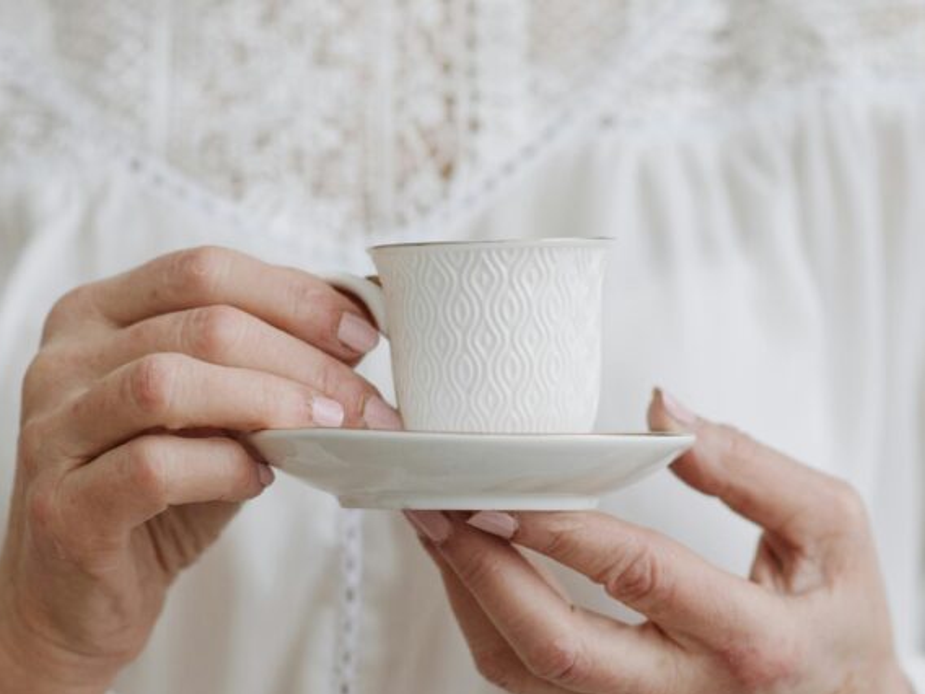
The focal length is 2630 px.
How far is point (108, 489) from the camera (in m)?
0.77
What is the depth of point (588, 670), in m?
0.80
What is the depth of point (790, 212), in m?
0.98
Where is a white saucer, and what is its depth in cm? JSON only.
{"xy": [464, 466], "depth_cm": 70.1}
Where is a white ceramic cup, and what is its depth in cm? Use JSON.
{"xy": [490, 333], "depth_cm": 76.9}
